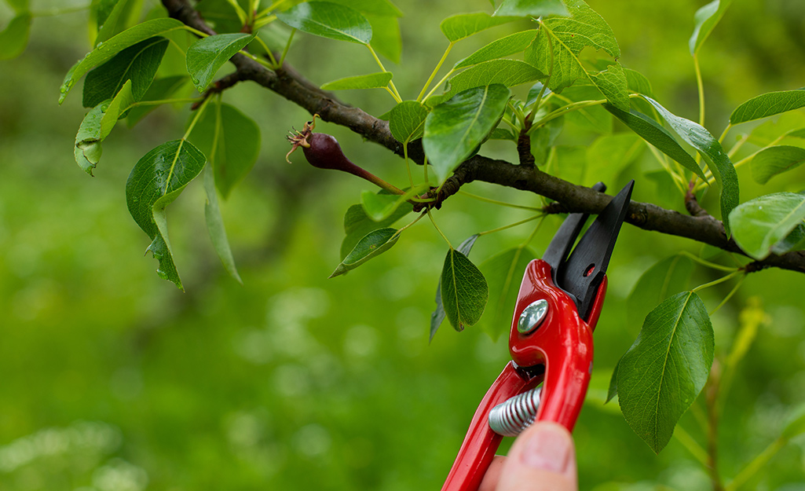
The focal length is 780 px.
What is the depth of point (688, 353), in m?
0.237
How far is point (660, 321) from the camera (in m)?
0.246
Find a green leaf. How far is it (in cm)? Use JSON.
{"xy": [666, 367], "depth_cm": 23.6}
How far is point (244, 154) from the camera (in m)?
0.352
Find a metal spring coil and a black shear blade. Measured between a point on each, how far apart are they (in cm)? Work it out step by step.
Metal spring coil: pixel (515, 413), depth ≈ 23.0 cm
Black shear blade: pixel (590, 253), depth ≈ 25.3 cm
Difference in the image plane ≈ 5.5 cm
Depth difference = 25.3 − 23.0 = 2.3 cm
Distance = √(difference in the image plane² + depth difference²) = √(5.5² + 2.3²) = 6.0 cm
